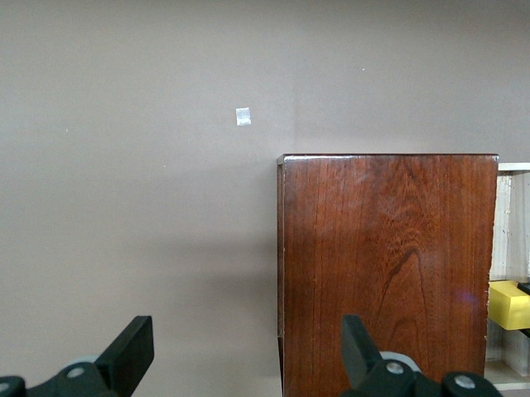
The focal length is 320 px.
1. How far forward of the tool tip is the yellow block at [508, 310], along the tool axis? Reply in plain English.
Moving straight along its axis, the tool tip reaches the level of the yellow block at [508, 310] after 0.260 m.
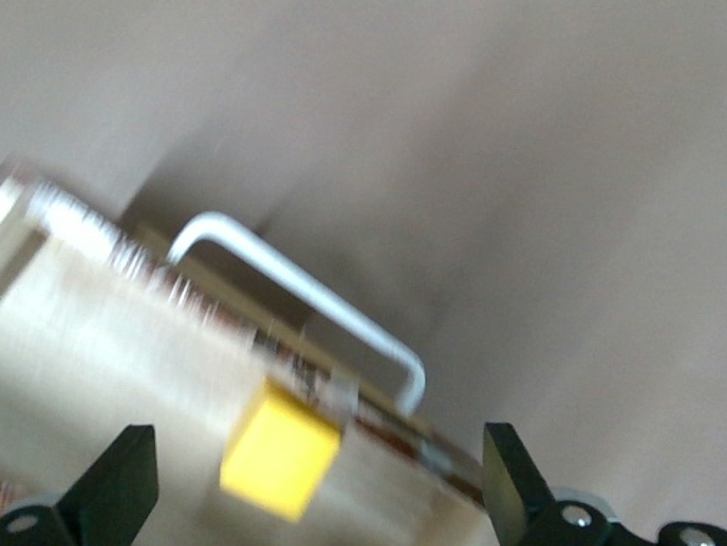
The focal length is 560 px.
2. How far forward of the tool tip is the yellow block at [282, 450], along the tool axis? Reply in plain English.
Moving straight along its axis, the tool tip reaches the level of the yellow block at [282, 450] after 0.120 m.
